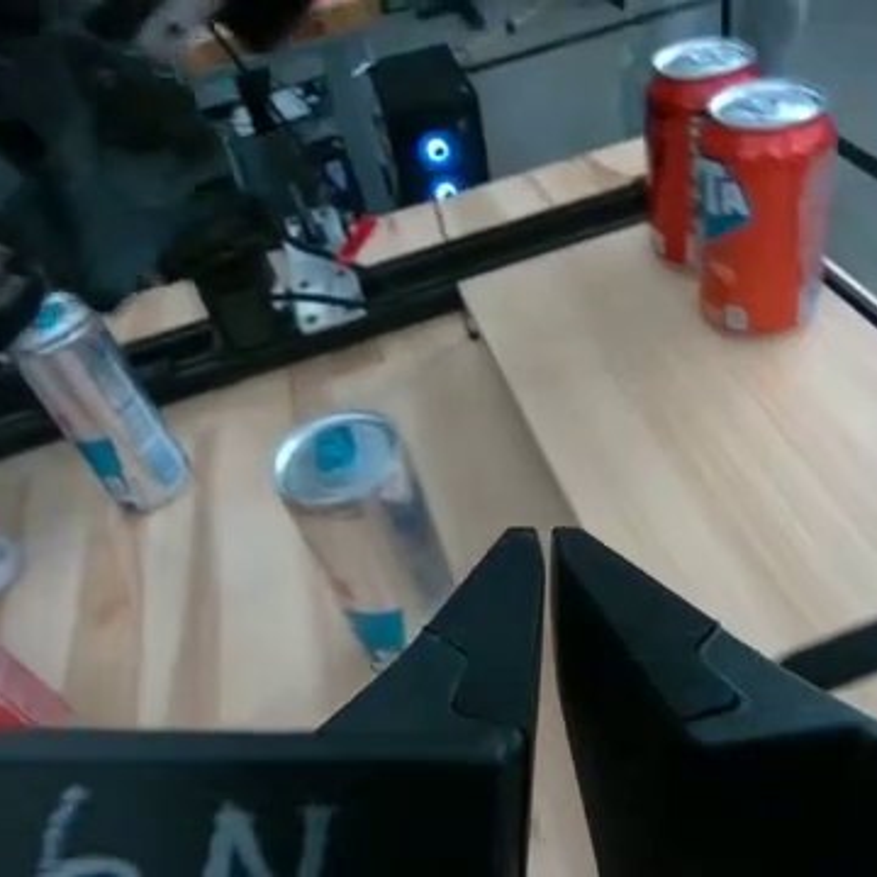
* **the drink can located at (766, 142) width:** 6 centimetres
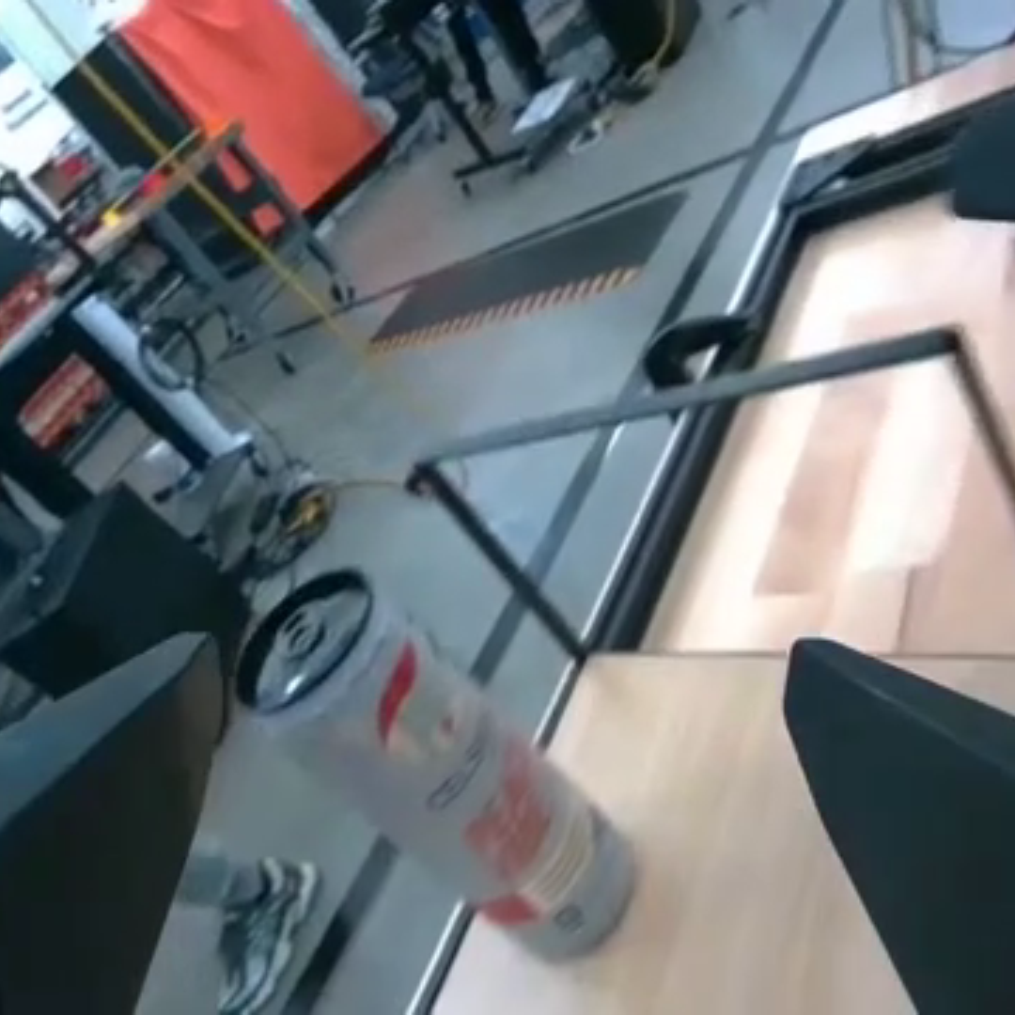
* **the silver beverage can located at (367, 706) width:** 5 centimetres
